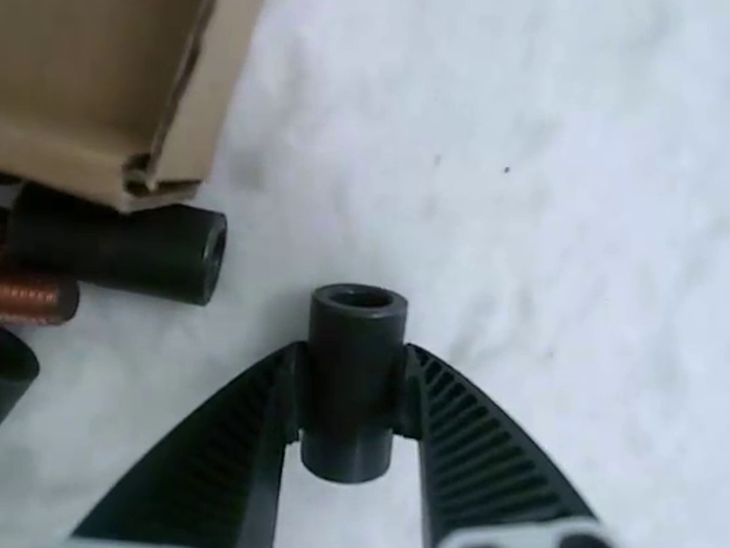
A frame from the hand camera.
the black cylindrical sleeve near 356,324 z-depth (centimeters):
11
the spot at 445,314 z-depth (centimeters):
13
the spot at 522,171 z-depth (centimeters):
13
